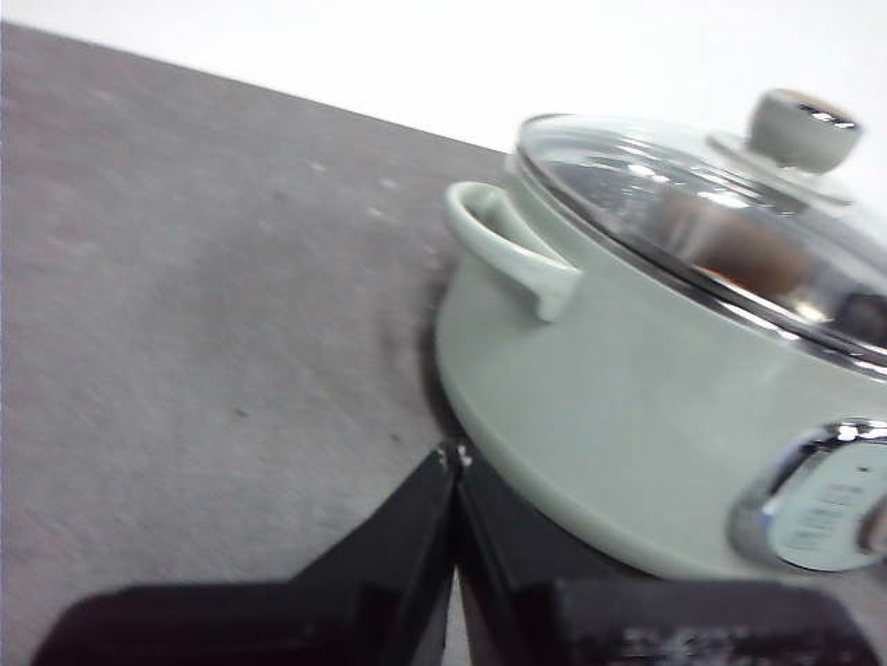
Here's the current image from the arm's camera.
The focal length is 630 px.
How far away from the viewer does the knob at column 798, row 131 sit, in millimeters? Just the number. 262
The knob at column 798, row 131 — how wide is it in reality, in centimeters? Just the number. 4.2
